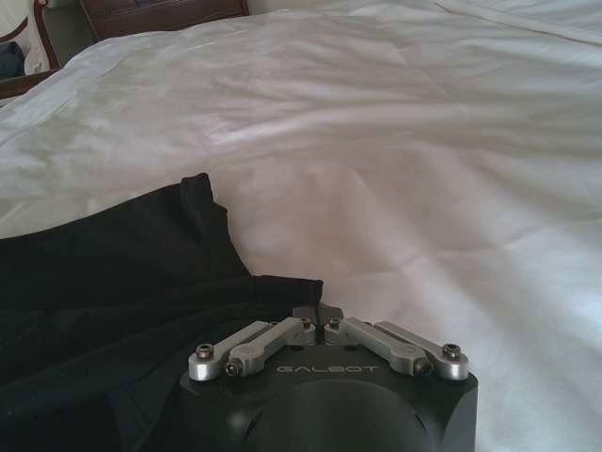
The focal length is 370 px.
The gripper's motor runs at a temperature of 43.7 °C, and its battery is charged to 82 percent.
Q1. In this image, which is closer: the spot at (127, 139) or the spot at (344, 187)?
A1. spot at (344, 187)

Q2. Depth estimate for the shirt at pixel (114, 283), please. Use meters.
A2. 0.287

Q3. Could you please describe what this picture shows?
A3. A robot gripper is at the edge of a black piece of clothing or cloth lying on a white sheet, with some wooden furniture in the background.

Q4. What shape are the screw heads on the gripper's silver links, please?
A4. The screw heads are round.

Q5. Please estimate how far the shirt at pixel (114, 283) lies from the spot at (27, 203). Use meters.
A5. 0.248

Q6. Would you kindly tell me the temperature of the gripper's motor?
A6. 43.7 °C

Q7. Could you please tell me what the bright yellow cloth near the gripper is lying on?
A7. The cloth is black, not yellow; it's on a white sheet.

